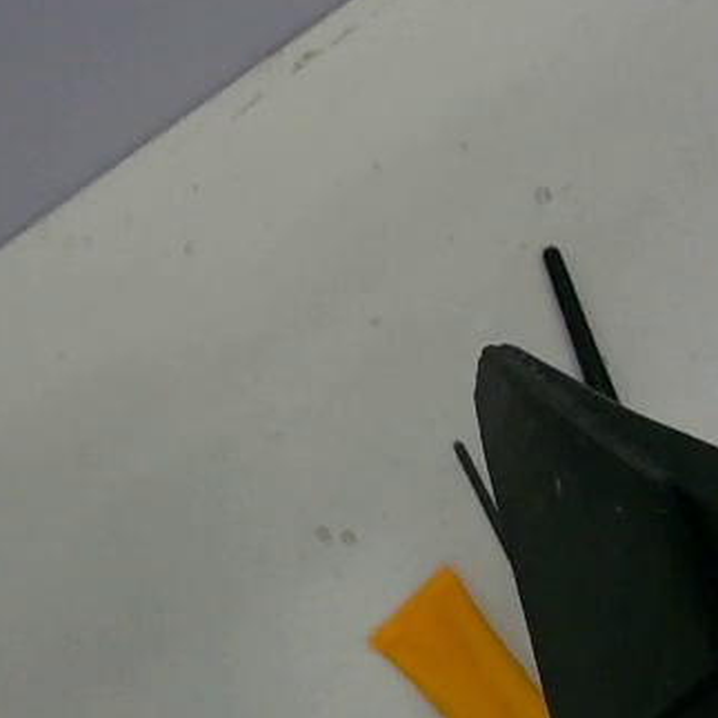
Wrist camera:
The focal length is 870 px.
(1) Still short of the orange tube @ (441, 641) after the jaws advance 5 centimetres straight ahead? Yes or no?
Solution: No
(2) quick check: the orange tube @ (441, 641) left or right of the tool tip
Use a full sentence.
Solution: Aligning the TCP with the orange tube @ (441, 641) requires a shift to the right.
